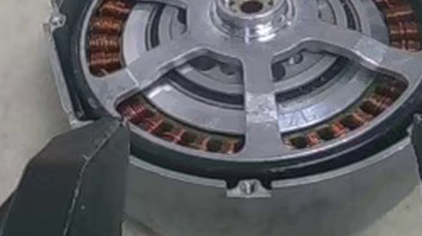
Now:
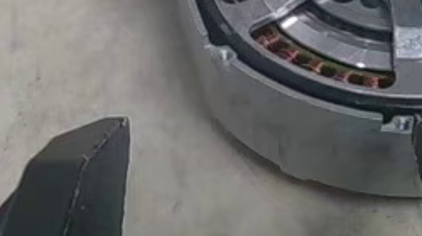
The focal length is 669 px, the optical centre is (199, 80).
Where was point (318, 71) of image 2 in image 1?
[177, 139]
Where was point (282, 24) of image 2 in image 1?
[148, 94]
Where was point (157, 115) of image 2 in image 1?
hidden
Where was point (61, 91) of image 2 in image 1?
out of view
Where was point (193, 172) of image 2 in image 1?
out of view
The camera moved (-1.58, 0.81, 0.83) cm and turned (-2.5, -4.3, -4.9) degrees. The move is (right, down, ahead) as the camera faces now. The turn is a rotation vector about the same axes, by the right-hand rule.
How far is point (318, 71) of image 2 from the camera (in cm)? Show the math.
In image 1: (177, 139)
Lens distortion: small
Without the rotation = (177, 139) rotated by (2.5, 4.3, 4.9) degrees = (223, 110)
Shift in x = 223 − 318 = -95 px
Pixels from centre = 223 − 199 = 24 px
Depth = (focal length × move right − pixels from centre × move ahead) ÷ shift = (669 × (-1.58) − 24 × 0.83) ÷ (-95) = (-1057.02 − 19.92) ÷ (-95) = -1076.94 ÷ (-95) = 11.3 cm
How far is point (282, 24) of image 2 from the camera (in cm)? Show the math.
In image 1: (148, 94)
Lens distortion: small
Without the rotation = (148, 94) rotated by (2.5, 4.3, 4.9) degrees = (198, 63)
Shift in x = 198 − 282 = -84 px
Pixels from centre = 198 − 199 = -1 px
Depth = (focal length × move right − pixels from centre × move ahead) ÷ shift = (669 × (-1.58) − (-1) × 0.83) ÷ (-84) = (-1057.02 − (-0.83)) ÷ (-84) = -1056.19 ÷ (-84) = 12.6 cm
